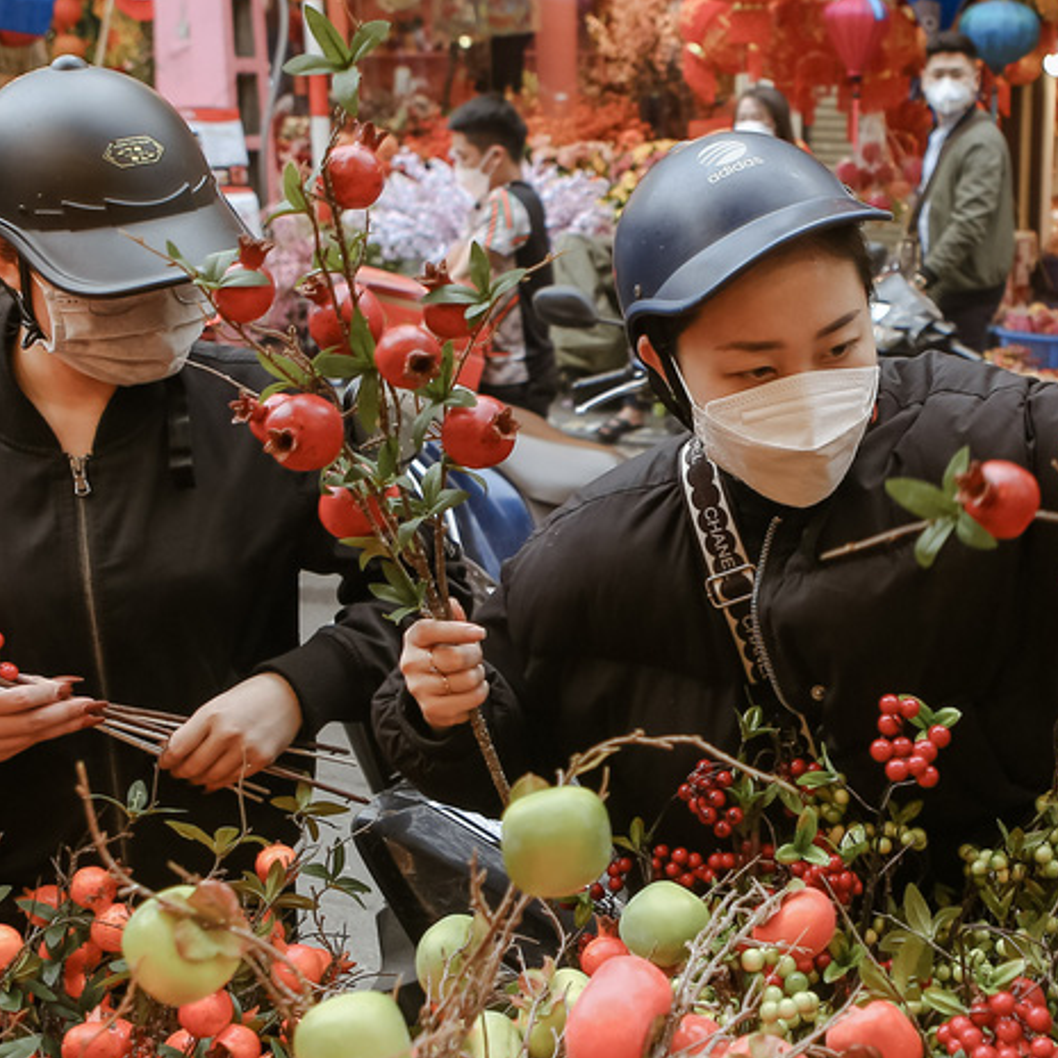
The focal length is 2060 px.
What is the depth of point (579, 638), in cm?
215.1
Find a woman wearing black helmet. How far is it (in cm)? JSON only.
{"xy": [783, 517], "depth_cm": 208.7}
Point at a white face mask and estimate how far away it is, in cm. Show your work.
Pixel: (790, 431)
Edges: (708, 456), (877, 397)
Size in the image = √((877 - 708)² + (456 - 397)²) = 179 px
Actual size ≈ 17.4 cm
Distance = focal length · actual size / size in the image = 2060 · 17.4 / 179 = 200.2 cm
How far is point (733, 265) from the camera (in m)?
1.90
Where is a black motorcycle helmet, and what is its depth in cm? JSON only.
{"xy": [94, 180], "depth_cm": 214.8}
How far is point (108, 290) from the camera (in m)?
2.13
